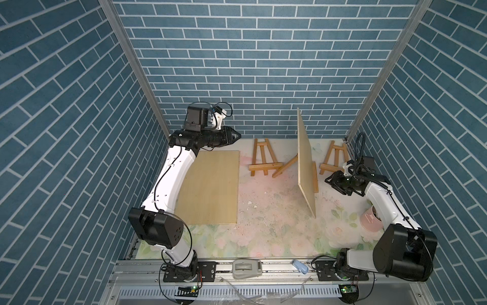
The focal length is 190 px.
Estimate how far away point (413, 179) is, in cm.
77.2
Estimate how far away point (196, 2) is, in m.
0.71
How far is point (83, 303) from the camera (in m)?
0.62
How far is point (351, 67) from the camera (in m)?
0.91
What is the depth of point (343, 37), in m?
0.81
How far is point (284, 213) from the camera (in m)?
0.91
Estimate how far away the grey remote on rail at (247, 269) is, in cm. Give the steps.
True span ≈ 7.7 cm
Opposite edges: (247, 259), (247, 279)
Span in the image = 279 - 259 = 20 px
Depth = focal length × true span / span in the image = 190 × 7.7 / 20 = 73.2 cm
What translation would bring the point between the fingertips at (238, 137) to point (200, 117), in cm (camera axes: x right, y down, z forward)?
-10.3, -4.7, -17.1
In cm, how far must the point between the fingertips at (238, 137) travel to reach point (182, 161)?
30.0
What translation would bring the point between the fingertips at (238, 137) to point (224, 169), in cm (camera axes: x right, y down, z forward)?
-10.4, 15.3, 30.5
